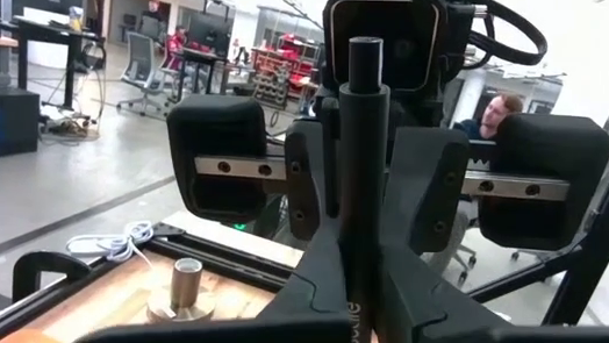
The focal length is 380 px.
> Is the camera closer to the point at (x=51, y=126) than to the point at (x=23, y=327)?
No.
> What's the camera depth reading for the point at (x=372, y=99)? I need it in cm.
7.6
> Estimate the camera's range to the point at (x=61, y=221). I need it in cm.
240.9
